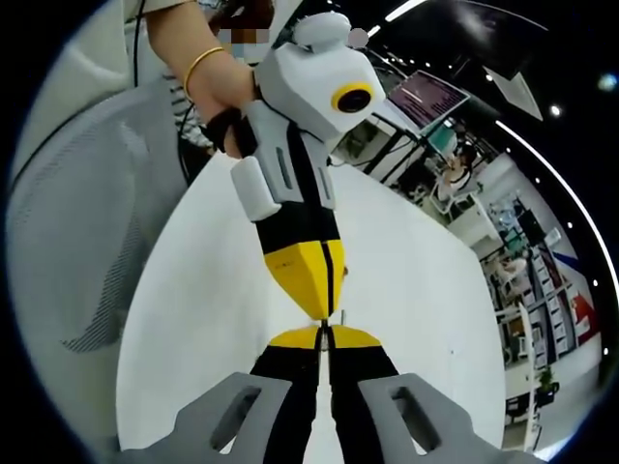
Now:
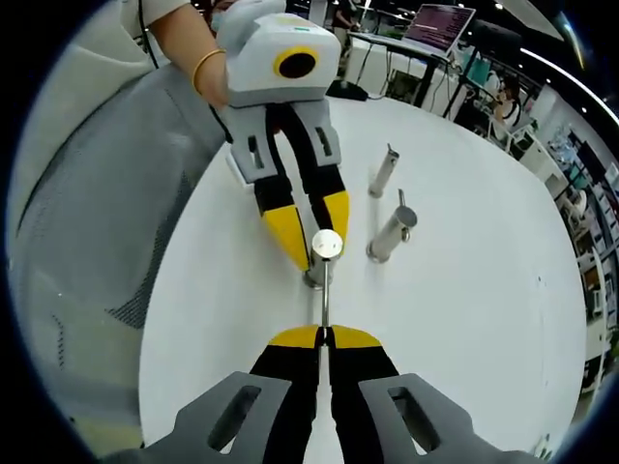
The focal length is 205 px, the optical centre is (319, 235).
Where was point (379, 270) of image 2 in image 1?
hidden
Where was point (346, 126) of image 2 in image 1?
hidden
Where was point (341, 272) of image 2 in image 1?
hidden
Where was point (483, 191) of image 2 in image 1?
[409, 273]
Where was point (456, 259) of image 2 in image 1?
hidden
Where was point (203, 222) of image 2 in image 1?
[155, 284]
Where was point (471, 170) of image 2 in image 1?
[403, 251]
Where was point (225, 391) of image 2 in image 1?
on the gripper
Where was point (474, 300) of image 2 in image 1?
hidden
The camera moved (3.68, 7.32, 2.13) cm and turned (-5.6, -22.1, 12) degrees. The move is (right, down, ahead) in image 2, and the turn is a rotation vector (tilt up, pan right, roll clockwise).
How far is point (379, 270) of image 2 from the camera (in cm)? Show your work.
Same point in image 1: hidden, so can't triangulate
Estimated depth: about 19.1 cm
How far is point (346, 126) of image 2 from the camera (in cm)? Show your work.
Same point in image 1: hidden, so can't triangulate
Estimated depth: about 31.9 cm
